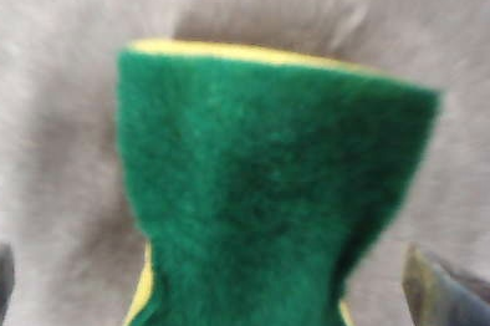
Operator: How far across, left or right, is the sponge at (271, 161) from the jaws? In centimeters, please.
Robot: From here, 1.2 cm right.
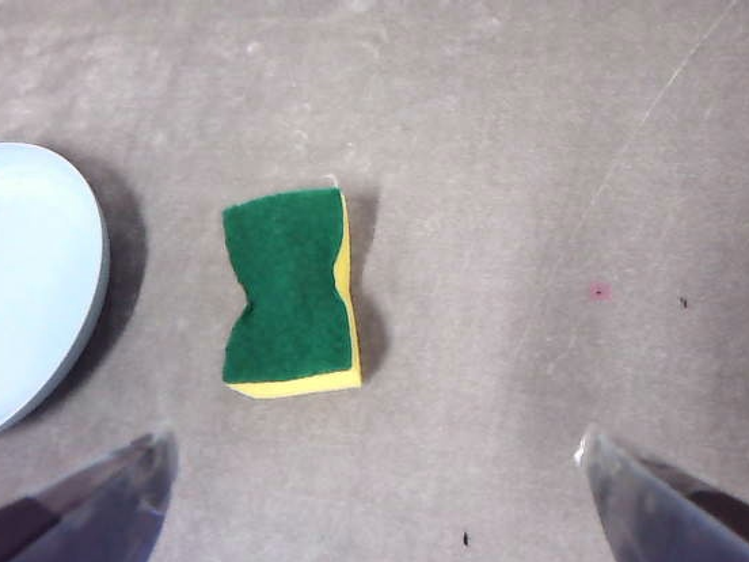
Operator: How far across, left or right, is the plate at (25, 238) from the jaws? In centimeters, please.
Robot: From here, 22.7 cm left.
